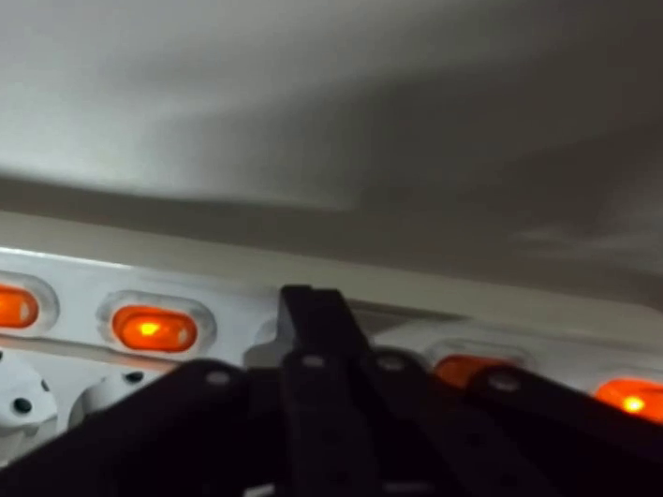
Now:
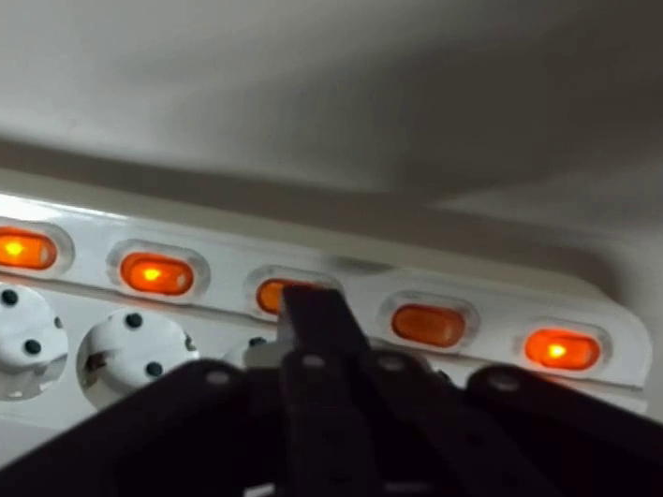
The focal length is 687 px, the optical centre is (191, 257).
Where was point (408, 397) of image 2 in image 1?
on the gripper
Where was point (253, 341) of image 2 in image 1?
hidden
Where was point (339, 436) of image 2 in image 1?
on the gripper
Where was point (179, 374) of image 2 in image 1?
on the gripper
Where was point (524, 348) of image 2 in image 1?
hidden
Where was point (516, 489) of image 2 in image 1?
on the gripper
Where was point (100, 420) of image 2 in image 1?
on the gripper
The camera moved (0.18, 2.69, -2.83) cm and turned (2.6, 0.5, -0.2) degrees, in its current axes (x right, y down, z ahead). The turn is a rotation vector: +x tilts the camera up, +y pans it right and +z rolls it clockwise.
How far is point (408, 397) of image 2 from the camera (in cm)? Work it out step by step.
In image 1: it moves with the camera, so can't triangulate
Depth ≈ 11.6 cm
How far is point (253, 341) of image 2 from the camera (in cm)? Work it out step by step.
In image 1: hidden, so can't triangulate
Depth ≈ 20.8 cm
